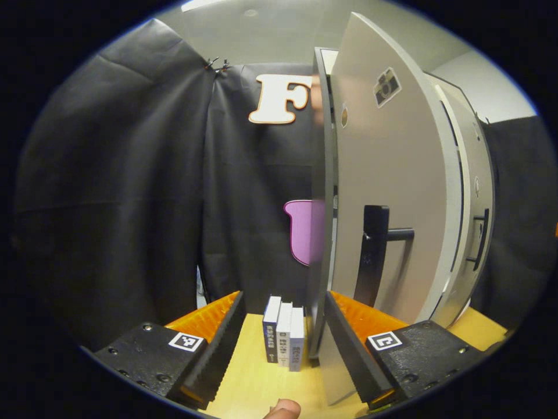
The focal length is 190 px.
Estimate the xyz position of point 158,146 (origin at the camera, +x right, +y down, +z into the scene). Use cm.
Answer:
(-34.3, -20.1, 41.8)

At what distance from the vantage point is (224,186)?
670 mm

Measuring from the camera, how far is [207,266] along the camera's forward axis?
64.3cm

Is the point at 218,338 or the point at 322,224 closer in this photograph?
the point at 218,338

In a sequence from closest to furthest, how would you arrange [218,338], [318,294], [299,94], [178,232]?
[218,338] → [318,294] → [178,232] → [299,94]

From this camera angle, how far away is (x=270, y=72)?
64.0cm

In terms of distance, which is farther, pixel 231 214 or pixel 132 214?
pixel 231 214

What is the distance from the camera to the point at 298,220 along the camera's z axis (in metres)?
0.692

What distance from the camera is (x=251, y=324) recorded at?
67.1 cm

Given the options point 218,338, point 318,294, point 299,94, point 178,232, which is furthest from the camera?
point 299,94

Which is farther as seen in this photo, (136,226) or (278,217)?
(278,217)

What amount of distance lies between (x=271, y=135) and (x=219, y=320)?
69.4cm

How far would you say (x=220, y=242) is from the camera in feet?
2.165

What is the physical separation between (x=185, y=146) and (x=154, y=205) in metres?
0.250

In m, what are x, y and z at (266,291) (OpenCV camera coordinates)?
(-0.056, 0.397, 0.719)

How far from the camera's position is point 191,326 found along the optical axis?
0.079 m

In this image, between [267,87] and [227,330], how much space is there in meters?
0.869

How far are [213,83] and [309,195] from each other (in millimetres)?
748

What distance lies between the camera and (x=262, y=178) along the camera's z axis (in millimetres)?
687

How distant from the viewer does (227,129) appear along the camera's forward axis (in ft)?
2.160

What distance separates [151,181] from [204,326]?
0.468 metres

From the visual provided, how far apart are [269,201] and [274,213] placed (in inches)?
2.29

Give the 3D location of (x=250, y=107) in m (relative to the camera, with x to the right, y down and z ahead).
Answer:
(-0.121, -0.473, 0.648)
